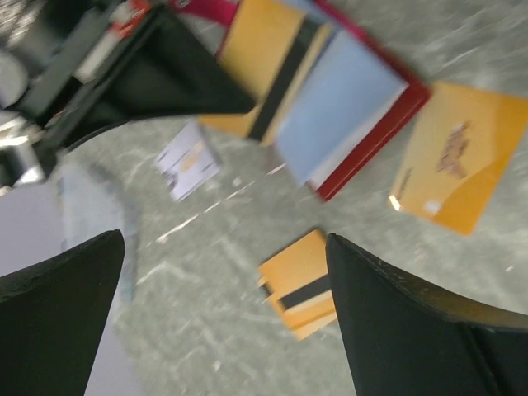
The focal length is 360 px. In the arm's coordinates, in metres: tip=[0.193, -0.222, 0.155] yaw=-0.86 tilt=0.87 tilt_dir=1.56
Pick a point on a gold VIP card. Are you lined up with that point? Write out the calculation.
Gold VIP card: at (473, 121)
Spot straight below the gripper: (369, 171)
Offset right in the picture ~ 0.057 m
Offset up in the picture ~ 0.042 m
Picture right, in the arm's axes = (cos(yaw), sin(yaw)) = (cos(-0.86), sin(-0.86)) = (0.652, -0.758)
Picture up, in the arm's axes = (-sin(yaw), cos(yaw)) = (0.758, 0.652)
Move = offset right * picture right + offset up * picture up = 0.057 * (0.652, -0.758) + 0.042 * (0.758, 0.652) = (0.069, -0.016) m
New position = tip + move = (0.193, -0.222) + (0.069, -0.016) = (0.262, -0.238) m
Length of the move = sqrt(0.069**2 + (-0.016)**2) = 0.071 m
Lined up (within 0.02 m)? 0.071 >= 0.02, so no
